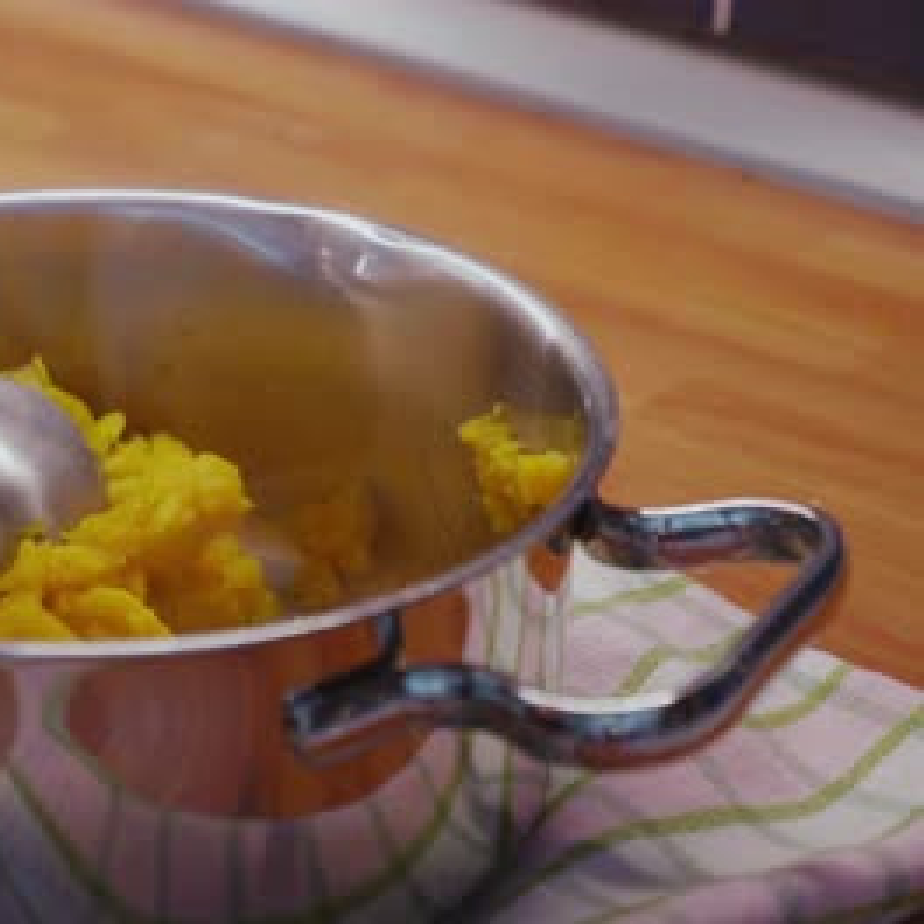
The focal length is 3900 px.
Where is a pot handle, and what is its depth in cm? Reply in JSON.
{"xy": [600, 719], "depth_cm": 62.3}
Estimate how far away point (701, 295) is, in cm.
91.2
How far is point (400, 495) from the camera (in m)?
0.764
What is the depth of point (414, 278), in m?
0.747
